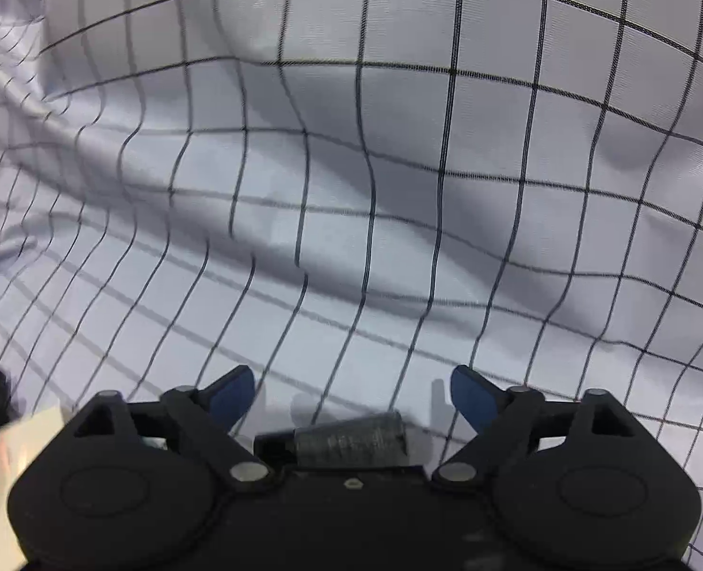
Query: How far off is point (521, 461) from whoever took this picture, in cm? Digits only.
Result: 5.5
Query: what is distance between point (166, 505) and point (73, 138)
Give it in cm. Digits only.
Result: 21.8
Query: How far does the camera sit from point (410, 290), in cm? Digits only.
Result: 18.3
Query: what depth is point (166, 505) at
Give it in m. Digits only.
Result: 0.043
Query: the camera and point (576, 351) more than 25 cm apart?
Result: No.
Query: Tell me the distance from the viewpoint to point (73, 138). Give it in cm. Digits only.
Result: 15.3
